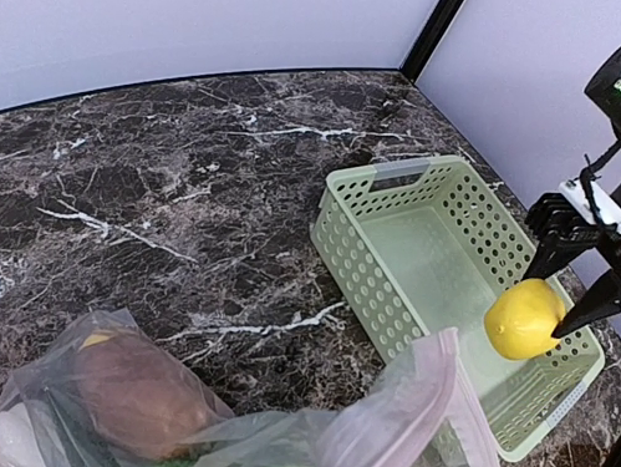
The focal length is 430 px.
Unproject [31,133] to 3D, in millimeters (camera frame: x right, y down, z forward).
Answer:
(-317, -117, 407)

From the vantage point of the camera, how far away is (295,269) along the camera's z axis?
0.41 metres

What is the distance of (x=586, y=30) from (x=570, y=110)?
0.452 ft

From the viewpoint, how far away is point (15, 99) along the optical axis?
0.43 m

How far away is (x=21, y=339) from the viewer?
284 millimetres

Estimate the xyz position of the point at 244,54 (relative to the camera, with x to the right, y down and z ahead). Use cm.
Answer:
(-9.9, -26.9, 59.9)

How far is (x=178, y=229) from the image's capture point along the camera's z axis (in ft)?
1.30

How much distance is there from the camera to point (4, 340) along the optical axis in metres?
0.28

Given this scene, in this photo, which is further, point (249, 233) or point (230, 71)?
point (230, 71)

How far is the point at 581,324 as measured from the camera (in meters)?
0.28

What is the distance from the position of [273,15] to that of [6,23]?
36.2 centimetres

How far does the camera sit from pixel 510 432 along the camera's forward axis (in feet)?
1.05

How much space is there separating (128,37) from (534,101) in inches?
24.94

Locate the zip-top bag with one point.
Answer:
(245,458)

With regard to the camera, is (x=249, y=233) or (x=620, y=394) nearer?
(x=249, y=233)

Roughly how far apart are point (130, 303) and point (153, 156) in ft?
0.59

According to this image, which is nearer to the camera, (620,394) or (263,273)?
(263,273)

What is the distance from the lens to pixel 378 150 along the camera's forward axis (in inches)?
22.93
